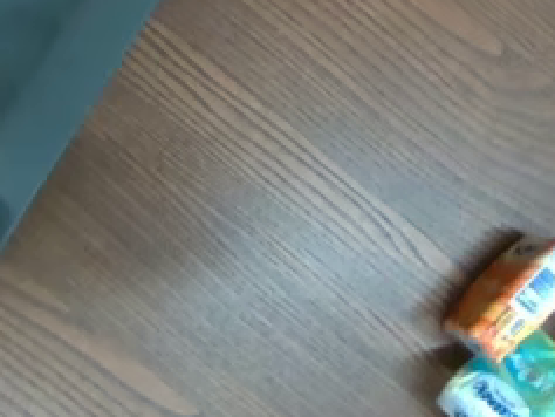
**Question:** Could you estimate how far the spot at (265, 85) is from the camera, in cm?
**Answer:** about 44.8cm

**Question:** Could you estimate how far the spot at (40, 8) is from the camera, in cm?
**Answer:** about 40.5cm

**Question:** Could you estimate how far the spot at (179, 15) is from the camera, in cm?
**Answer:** about 44.0cm

